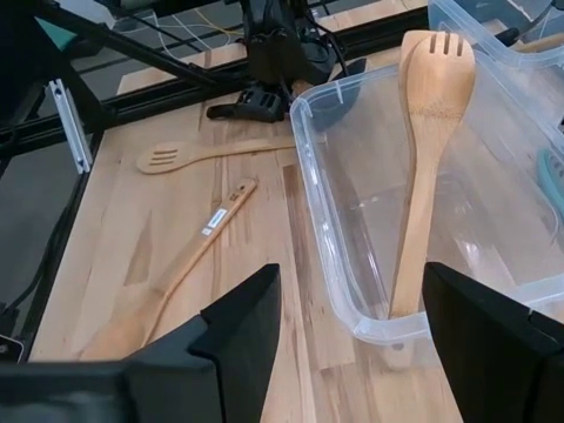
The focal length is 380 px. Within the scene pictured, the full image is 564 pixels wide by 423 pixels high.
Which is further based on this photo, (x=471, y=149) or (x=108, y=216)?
(x=108, y=216)

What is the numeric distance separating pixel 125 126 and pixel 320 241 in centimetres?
57.9

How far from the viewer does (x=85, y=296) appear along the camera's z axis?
19.26 inches

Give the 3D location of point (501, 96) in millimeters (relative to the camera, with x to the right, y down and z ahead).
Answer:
(198, -104, 322)

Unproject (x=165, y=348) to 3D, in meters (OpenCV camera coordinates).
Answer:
(-0.019, 0.022, 0.063)

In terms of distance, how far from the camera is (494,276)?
352 millimetres

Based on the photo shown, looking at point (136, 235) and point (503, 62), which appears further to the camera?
point (136, 235)

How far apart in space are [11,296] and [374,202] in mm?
1891

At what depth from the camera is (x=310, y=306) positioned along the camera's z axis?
1.288 ft

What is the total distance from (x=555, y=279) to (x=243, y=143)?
18.24 inches

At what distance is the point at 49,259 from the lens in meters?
0.549

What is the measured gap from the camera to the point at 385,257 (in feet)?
1.313

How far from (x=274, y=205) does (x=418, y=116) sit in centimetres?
22.4

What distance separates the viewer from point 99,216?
1.898 feet

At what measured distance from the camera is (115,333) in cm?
43.4

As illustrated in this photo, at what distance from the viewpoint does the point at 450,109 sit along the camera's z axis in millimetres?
323

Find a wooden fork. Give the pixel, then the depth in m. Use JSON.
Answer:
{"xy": [427, 176], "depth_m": 0.321}

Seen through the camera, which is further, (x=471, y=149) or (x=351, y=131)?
(x=471, y=149)
